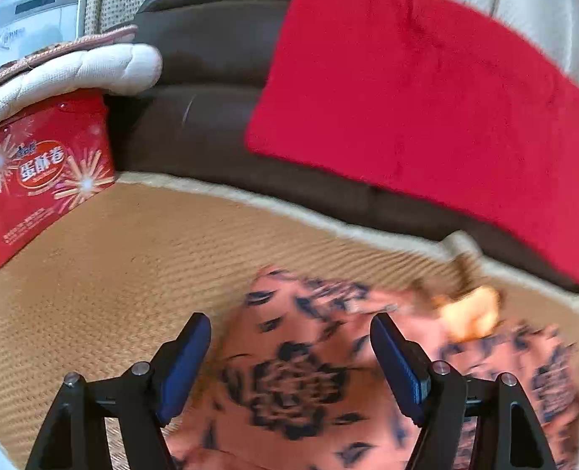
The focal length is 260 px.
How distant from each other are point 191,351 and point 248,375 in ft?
0.296

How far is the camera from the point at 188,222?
0.308 m

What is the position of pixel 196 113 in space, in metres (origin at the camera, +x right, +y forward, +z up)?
(-0.160, 0.391, 0.211)

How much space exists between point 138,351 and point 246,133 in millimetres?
347

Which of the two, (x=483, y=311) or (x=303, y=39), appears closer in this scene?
(x=483, y=311)

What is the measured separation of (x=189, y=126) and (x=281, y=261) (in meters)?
0.299

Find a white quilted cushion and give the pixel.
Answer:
(59,74)

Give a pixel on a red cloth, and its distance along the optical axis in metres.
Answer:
[416, 99], 0.341 metres

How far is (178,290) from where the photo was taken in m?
0.216

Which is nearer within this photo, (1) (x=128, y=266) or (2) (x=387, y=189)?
(1) (x=128, y=266)

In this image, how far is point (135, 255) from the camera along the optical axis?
241 millimetres

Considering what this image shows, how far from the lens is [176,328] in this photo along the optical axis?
185 millimetres

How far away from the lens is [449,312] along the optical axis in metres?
0.230

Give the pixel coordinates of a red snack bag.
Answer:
[34,174]

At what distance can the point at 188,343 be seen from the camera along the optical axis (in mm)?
86

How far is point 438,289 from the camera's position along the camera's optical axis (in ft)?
0.816

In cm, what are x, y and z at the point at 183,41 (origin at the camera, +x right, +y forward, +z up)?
(-21.7, 39.0, 40.3)

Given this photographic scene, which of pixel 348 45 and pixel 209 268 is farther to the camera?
pixel 348 45

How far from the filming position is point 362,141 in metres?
0.370

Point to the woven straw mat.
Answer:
[122, 262]

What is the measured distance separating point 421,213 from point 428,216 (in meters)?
0.015
